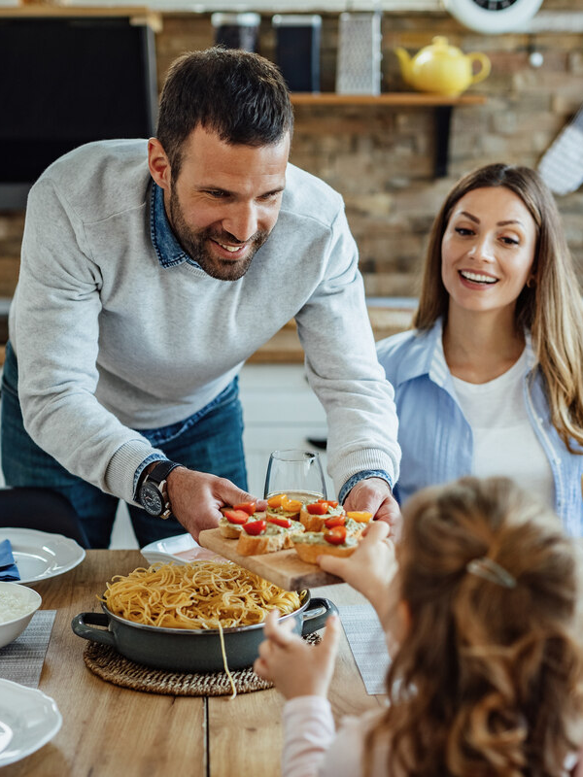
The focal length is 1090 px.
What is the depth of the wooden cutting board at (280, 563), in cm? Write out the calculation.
Opposite edges: (200, 533), (343, 581)
Real span ≈ 21.0 cm
Apparent span = √((343 − 200)² + (581 − 533)²) = 151 px
Distance = focal length × real span ÷ apparent span = 1090 × 21.0 ÷ 151 = 151.6 cm
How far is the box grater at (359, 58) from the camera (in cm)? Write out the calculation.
Opposite edges: (360, 12), (358, 94)
Real span ≈ 28.6 cm
Apparent span = √((360 − 358)² + (94 − 12)²) = 82 px
Distance = focal length × real span ÷ apparent span = 1090 × 28.6 ÷ 82 = 380.2 cm
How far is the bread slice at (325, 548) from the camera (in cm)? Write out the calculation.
Opposite edges: (296, 551), (355, 539)
Real span ≈ 8.4 cm
Apparent span = √((355 − 296)² + (551 − 539)²) = 60 px
Distance = focal length × real span ÷ apparent span = 1090 × 8.4 ÷ 60 = 152.6 cm
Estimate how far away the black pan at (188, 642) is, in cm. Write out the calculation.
Opposite edges: (71, 620), (335, 612)
Real span ≈ 37.3 cm
Apparent span = √((335 − 71)² + (620 − 612)²) = 264 px
Distance = focal length × real span ÷ apparent span = 1090 × 37.3 ÷ 264 = 154.0 cm
